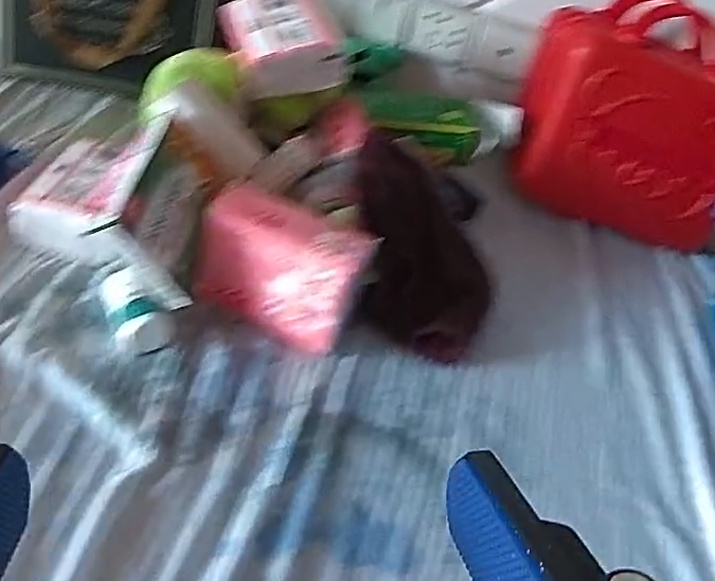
Q1. Guess how far the spot at pixel (32, 139) is from the lens. Use m. Digits only.
A1. 0.600

Q2. What depth does the camera see the spot at pixel (439, 491) at in m? Digits only.
A2. 0.426

Q3. Is the spot at pixel (121, 51) nearer to the camera than the spot at pixel (188, 442), or the other way round?
A3. spot at pixel (188, 442)

